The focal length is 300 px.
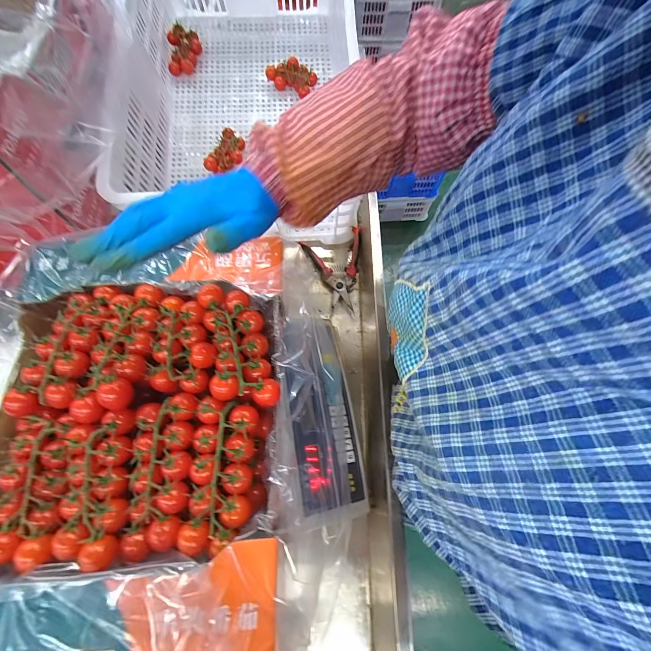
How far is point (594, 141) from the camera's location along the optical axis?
0.14 meters

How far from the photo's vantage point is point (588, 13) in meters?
0.15

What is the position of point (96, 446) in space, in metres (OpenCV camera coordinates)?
(-0.206, 0.109, 0.274)

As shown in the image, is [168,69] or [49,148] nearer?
[49,148]

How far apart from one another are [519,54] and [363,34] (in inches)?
70.78

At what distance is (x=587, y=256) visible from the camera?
97 millimetres

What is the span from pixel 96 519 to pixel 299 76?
824mm

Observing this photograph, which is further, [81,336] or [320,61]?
[320,61]

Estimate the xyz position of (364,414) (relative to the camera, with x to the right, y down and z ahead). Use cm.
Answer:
(6.2, 14.2, 48.8)

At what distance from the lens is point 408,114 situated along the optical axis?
0.952 feet

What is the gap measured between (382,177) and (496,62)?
0.398 ft

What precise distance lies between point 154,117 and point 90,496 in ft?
2.20

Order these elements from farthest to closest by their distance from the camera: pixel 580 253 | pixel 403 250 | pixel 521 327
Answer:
pixel 403 250, pixel 521 327, pixel 580 253

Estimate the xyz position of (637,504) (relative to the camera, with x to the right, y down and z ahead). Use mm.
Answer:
(108, 62, 106)

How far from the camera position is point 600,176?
14.0 centimetres

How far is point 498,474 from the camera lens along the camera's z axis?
5.51 inches

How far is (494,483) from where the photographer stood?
0.457 feet

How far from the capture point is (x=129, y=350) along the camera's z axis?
0.31 m

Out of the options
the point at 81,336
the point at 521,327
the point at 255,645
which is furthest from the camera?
the point at 81,336

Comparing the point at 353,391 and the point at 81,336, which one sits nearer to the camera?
the point at 81,336

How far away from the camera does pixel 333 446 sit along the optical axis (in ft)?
1.37

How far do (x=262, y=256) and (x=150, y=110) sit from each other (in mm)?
483

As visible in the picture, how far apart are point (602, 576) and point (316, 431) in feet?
1.10
